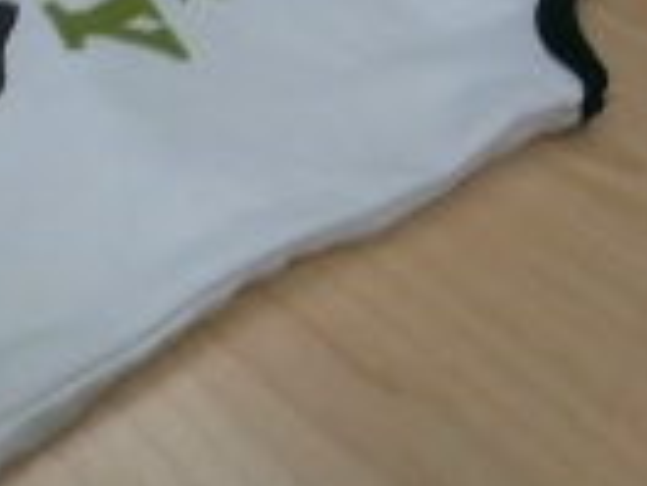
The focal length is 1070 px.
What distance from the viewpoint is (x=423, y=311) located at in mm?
210

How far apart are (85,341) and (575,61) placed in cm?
13.6

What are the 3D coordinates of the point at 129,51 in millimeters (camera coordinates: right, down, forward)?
(-42, -41, 229)

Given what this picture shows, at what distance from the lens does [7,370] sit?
6.67 inches

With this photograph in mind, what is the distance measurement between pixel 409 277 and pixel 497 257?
21 millimetres

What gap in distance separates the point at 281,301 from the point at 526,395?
0.048 metres

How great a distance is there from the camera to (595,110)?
25.3cm

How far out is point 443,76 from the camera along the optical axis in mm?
252

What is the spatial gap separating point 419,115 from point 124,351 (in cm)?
9.4

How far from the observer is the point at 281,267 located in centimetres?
20.1

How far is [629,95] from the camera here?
0.897 ft

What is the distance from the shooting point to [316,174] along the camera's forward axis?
8.53 inches

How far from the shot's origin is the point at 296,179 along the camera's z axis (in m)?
0.213

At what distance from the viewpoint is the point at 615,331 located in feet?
0.717

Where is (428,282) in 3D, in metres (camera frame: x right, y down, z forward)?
(0.020, 0.008, 0.215)

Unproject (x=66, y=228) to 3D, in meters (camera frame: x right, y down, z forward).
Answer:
(-0.048, -0.003, 0.193)

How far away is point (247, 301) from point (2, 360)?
49 millimetres

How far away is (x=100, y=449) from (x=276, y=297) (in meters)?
0.048
